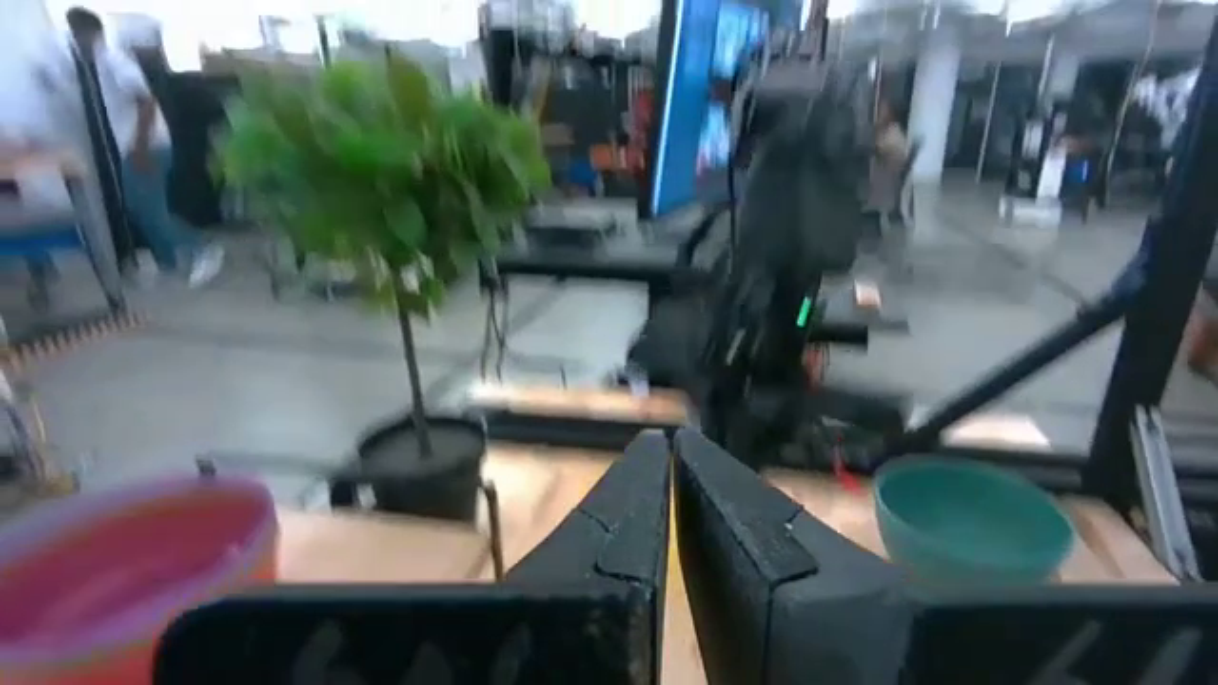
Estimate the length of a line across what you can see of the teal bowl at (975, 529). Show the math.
True size: about 15.5 cm
Edges: (878, 520), (1068, 520)
Size in pixels = 1068 - 878 = 190 px
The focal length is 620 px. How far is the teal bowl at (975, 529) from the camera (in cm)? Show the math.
Depth = focal length * true size / size in pixels = 620 * 15.5 / 190 = 50.6 cm
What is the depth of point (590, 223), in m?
1.319
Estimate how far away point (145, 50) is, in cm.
407.1
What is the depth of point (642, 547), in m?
0.065
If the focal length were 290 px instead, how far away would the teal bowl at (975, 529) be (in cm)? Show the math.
Depth = focal length * true size / size in pixels = 290 * 15.5 / 190 = 23.7 cm
